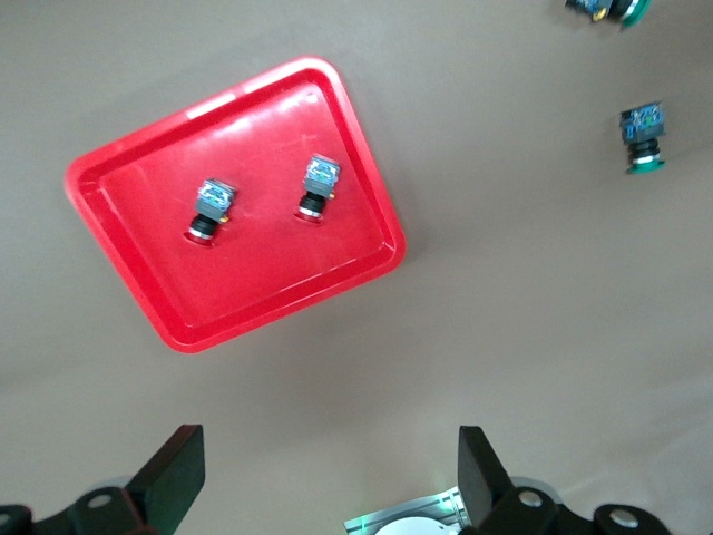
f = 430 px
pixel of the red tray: 133,212
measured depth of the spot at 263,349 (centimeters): 58.8
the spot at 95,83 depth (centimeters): 47.2
